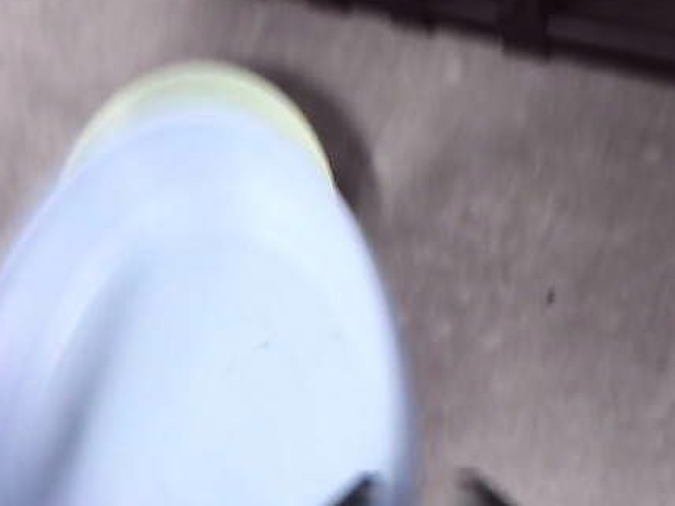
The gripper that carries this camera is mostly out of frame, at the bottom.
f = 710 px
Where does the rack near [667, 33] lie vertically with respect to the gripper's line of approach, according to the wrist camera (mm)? Up by 89 millimeters
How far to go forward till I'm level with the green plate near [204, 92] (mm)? Roughly 289 millimeters
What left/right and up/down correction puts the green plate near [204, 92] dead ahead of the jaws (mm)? Left by 119 millimeters, up by 64 millimeters
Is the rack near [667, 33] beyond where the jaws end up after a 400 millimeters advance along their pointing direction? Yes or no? No
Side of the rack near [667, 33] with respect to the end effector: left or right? Right
